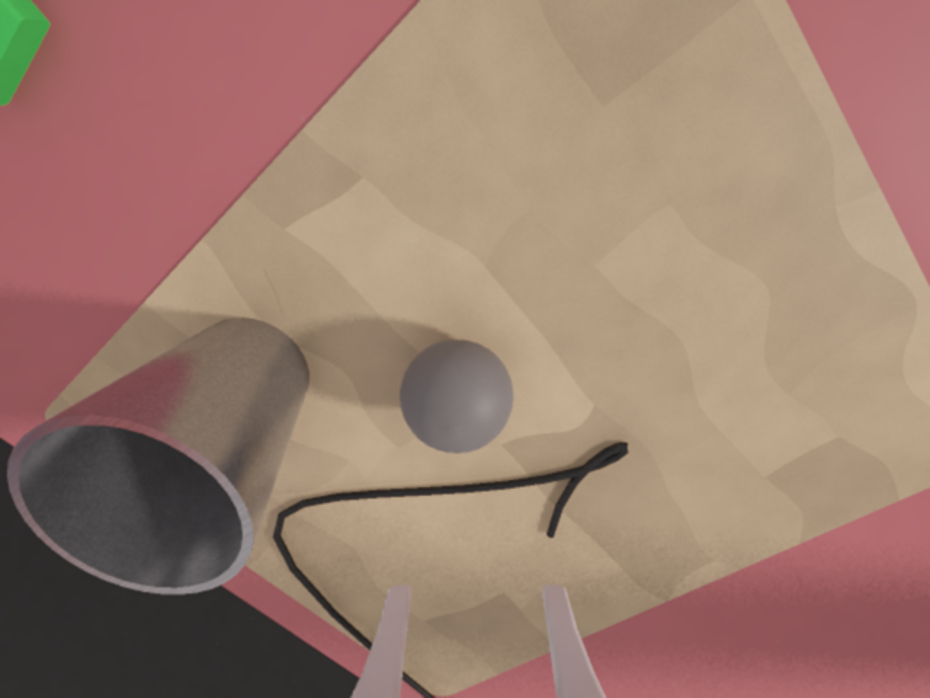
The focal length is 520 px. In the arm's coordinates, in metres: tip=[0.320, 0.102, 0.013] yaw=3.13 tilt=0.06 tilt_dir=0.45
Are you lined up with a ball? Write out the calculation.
Ball: pixel (457, 396)
Going straight down, the gripper lands at: (484, 417)
Gap right in the picture ≈ -0.009 m
Gap up in the picture ≈ 0.008 m
Picture right, in the arm's axes = (cos(yaw), sin(yaw)) = (cos(3.13), sin(3.13)) = (-1.000, 0.012)
Picture up, in the arm's axes = (-sin(yaw), cos(yaw)) = (-0.012, -1.000)
Move = gap right · picture right + gap up · picture up = -0.009 · (-1.000, 0.012) + 0.008 · (-0.012, -1.000) = (0.009, -0.008) m
New position = tip + move = (0.320, 0.102) + (0.009, -0.008) = (0.329, 0.094) m
Length of the move = √(0.009² + (-0.008)²) = 0.012 m
Lined up (within 0.02 m)? 0.012 < 0.02, so yes
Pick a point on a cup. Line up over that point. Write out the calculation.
Cup: pixel (150, 486)
Going straight down, the gripper lands at: (484, 417)
Gap right in the picture ≈ -0.119 m
Gap up in the picture ≈ -0.025 m
Picture right, in the arm's axes = (cos(yaw), sin(yaw)) = (cos(3.13), sin(3.13)) = (-1.000, 0.012)
Picture up, in the arm's axes = (-sin(yaw), cos(yaw)) = (-0.012, -1.000)
Move = gap right · picture right + gap up · picture up = -0.119 · (-1.000, 0.012) + (-0.025) · (-0.012, -1.000) = (0.119, 0.024) m
New position = tip + move = (0.320, 0.102) + (0.119, 0.024) = (0.439, 0.126) m
Length of the move = √(0.119² + 0.024²) = 0.121 m
Lined up before moving (within 0.02 m)? 0.121 ≥ 0.02, so no
